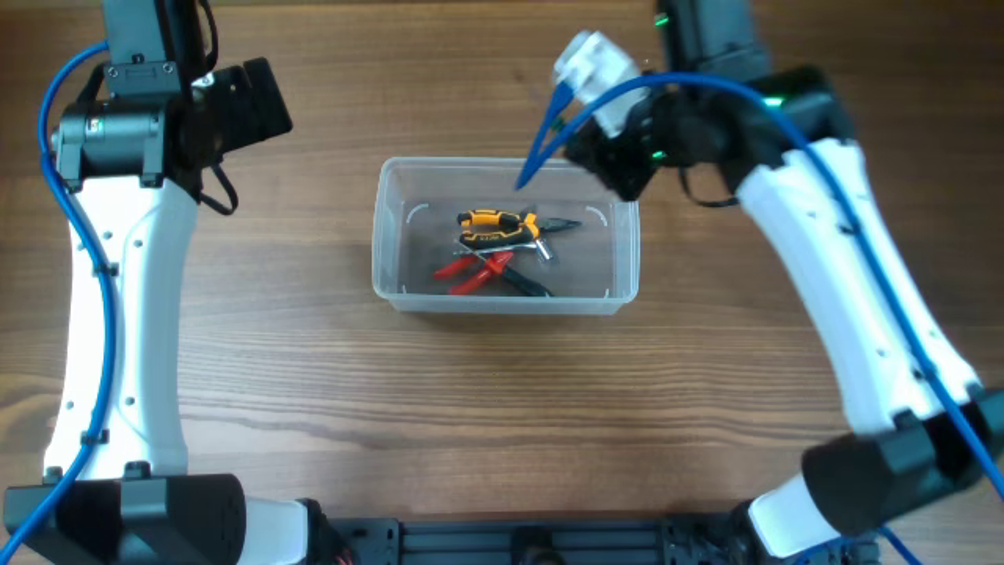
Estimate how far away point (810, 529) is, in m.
0.58
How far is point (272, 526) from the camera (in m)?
0.61
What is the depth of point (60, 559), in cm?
41.3
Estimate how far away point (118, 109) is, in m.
0.45
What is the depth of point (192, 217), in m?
0.47
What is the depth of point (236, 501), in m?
0.47
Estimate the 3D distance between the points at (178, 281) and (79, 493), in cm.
14.0
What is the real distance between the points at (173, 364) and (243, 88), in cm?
27.7
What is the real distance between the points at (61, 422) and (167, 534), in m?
0.09
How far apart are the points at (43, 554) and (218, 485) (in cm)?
9.7
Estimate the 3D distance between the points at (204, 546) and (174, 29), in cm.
34.4
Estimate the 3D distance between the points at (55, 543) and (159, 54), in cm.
31.0
